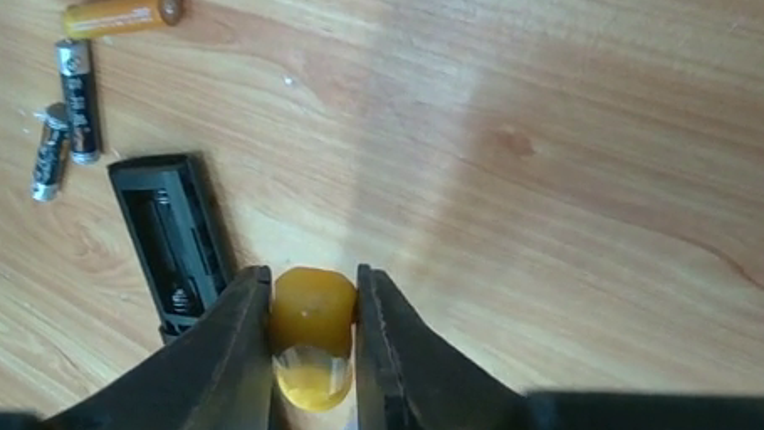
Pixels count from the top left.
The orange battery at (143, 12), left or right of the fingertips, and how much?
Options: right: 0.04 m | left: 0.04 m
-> left: 0.04 m
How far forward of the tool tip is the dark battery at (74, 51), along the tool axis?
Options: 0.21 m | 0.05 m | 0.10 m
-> 0.10 m
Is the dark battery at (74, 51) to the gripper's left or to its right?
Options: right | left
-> left
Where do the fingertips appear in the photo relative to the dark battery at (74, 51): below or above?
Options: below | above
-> below
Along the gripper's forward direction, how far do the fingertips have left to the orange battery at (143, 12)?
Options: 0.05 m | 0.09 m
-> 0.09 m
